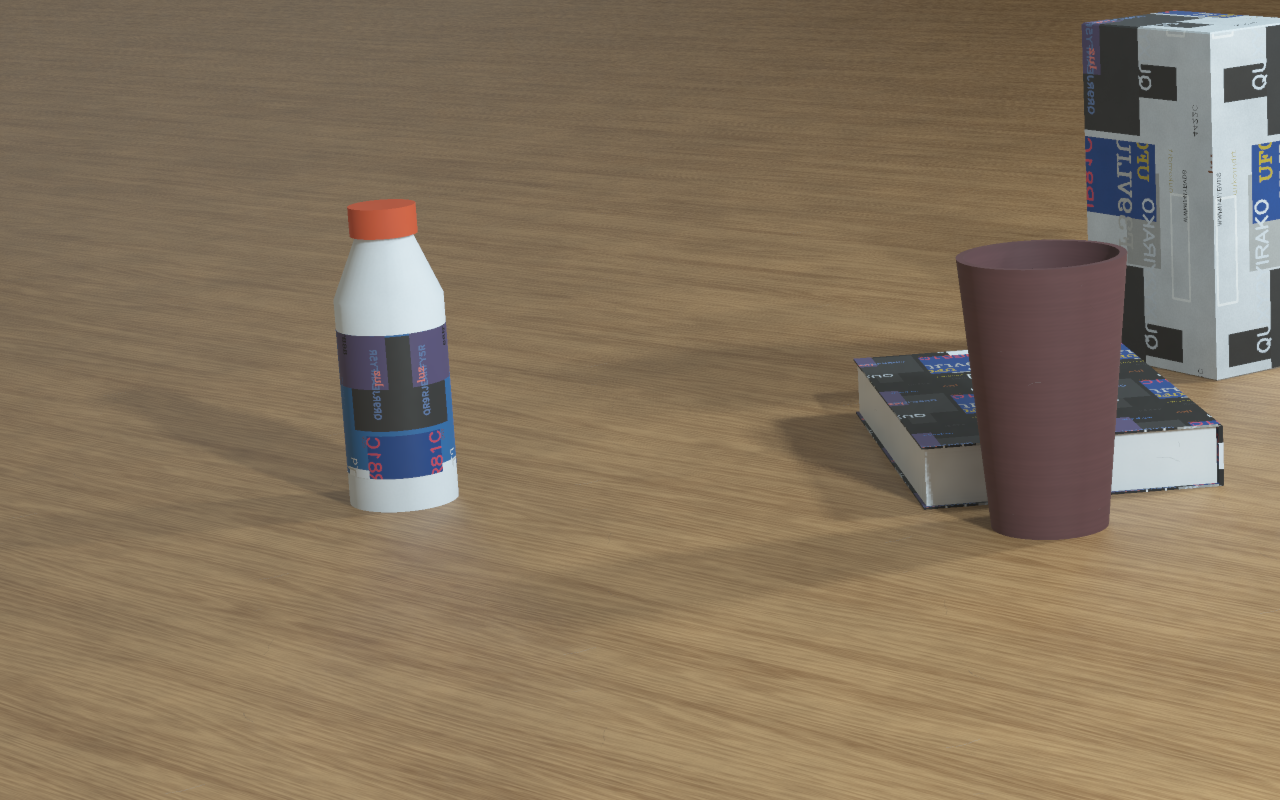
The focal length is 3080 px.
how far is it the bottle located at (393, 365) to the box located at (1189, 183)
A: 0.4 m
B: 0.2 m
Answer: A
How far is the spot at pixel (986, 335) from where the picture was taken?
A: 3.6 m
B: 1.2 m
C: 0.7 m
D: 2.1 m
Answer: B
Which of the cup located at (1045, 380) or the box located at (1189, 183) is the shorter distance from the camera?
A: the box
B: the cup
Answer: B
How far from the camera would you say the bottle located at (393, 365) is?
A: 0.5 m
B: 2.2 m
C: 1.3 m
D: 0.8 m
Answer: C
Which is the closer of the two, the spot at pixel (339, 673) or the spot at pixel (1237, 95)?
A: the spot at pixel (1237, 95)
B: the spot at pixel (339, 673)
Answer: B
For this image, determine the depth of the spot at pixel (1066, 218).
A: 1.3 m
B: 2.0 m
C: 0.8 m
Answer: B
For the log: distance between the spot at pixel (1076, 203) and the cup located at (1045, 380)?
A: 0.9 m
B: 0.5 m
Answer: A
